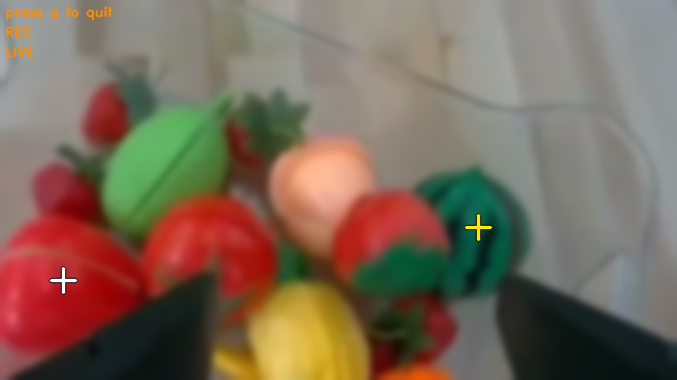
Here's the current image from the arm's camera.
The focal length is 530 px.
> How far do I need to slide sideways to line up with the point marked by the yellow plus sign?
Looks like 6.1 cm right.
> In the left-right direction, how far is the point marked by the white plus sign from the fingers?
10.7 cm left to line up with the point marked by the white plus sign.
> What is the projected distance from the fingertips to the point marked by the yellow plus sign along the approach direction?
Around 11.3 cm to go.
